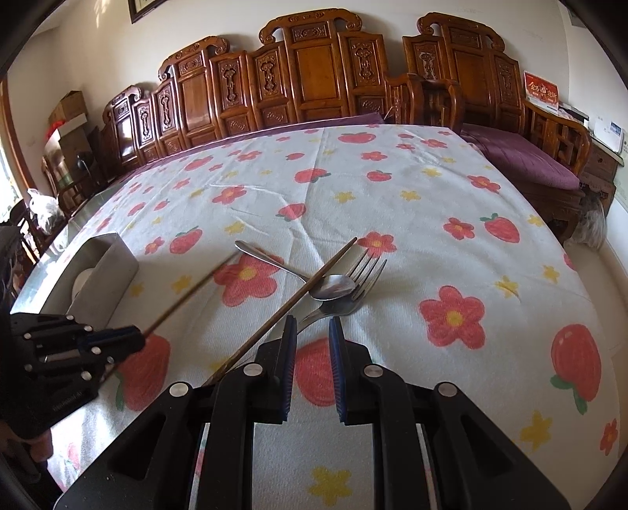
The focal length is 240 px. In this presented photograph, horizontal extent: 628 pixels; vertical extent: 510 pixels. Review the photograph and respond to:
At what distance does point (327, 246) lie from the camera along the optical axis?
0.228 meters

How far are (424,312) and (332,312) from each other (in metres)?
0.070

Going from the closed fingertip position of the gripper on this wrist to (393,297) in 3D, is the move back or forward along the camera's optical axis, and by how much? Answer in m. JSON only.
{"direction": "forward", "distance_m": 0.048}

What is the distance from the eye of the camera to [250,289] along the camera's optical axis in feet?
0.675

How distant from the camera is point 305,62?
0.882m

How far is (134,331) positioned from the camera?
15.4cm

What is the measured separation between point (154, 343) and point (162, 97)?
5.344ft

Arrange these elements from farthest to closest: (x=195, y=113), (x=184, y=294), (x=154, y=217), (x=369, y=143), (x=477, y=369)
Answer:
(x=195, y=113), (x=369, y=143), (x=154, y=217), (x=184, y=294), (x=477, y=369)

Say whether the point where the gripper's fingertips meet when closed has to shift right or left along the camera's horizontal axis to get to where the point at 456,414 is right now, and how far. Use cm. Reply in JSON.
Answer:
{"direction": "right", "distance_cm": 4.2}

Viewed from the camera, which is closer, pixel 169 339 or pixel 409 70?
pixel 169 339

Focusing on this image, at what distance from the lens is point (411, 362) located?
0.458 feet

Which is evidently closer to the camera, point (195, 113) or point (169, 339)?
point (169, 339)

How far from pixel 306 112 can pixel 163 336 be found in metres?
1.194

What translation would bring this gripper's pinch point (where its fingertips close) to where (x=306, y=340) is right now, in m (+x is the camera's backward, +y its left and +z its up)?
(-0.035, 0.005, -0.017)

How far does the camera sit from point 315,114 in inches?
40.79

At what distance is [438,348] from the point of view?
14.2 cm

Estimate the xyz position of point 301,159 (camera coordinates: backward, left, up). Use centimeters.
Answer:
(-39.5, 2.0, 18.4)

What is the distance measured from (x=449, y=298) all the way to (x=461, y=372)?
0.200 feet

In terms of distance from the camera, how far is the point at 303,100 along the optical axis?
100.2 cm

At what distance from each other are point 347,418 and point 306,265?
0.520 ft

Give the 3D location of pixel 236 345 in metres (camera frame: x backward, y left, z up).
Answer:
(-0.169, 0.057, -0.061)

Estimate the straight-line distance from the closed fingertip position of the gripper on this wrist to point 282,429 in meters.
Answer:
0.067

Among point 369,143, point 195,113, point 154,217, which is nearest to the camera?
point 154,217

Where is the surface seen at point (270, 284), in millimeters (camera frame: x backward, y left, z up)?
(-206, 36, -17)

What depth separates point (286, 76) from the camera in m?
0.937

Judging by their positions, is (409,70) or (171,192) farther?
(409,70)

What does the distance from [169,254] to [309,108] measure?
108.7 centimetres
